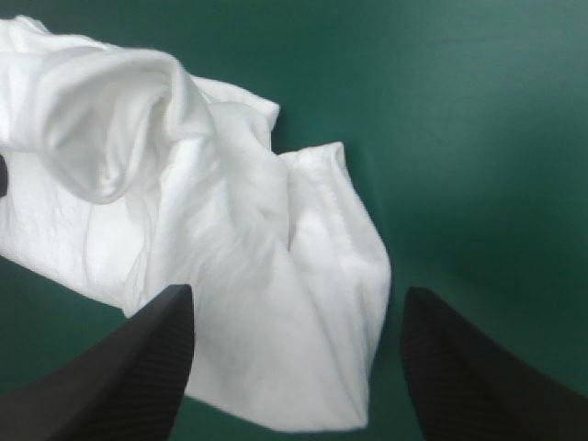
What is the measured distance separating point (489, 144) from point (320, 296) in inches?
2.84

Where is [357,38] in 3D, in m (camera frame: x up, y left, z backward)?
(0.055, -0.022, -0.155)

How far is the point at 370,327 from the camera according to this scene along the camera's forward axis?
0.505ft

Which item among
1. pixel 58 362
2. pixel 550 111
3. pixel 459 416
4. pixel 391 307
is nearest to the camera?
pixel 459 416

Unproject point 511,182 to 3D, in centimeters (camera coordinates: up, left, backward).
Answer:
(0.5, -6.5, -13.7)

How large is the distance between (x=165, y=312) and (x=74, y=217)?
142 mm

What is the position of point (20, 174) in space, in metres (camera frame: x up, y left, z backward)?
(0.013, 0.142, -0.240)

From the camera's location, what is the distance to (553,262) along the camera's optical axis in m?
0.134

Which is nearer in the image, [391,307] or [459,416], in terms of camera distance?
[459,416]

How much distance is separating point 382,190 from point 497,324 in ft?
0.181

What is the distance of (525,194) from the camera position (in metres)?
0.135

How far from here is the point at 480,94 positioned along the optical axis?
138mm

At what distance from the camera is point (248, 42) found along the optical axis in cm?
17.6

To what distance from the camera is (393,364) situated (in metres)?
0.161

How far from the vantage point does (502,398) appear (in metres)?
0.072

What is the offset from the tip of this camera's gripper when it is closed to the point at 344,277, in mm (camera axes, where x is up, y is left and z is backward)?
(5, -16, -31)

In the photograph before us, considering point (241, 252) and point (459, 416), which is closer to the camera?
point (459, 416)

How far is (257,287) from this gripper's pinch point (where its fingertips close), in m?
0.032

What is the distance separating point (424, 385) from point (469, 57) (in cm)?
9.5

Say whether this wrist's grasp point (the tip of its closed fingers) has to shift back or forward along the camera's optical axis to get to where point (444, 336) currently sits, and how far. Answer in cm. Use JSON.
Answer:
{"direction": "back", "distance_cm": 2.9}

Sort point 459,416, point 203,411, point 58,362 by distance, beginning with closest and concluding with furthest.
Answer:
point 459,416, point 203,411, point 58,362

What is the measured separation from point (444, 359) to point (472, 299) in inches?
2.33

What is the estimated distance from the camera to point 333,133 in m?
0.163

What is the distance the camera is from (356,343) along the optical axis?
150mm

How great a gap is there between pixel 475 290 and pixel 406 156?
48 millimetres

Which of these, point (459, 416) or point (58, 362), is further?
point (58, 362)

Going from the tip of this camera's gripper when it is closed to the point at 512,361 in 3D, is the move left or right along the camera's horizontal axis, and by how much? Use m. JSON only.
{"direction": "right", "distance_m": 0.039}
